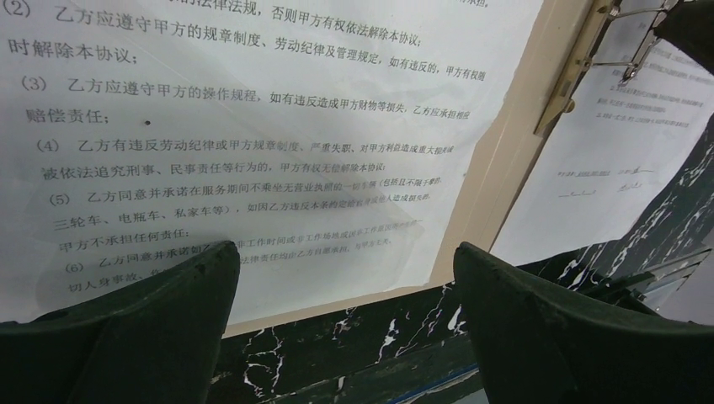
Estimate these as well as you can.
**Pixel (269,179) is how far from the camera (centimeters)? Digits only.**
14.0

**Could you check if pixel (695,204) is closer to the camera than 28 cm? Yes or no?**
No.

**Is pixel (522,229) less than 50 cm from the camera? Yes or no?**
Yes.

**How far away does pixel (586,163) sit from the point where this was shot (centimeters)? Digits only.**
24.9

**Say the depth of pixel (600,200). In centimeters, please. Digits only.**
29.4

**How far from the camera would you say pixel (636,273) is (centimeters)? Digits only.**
47.3

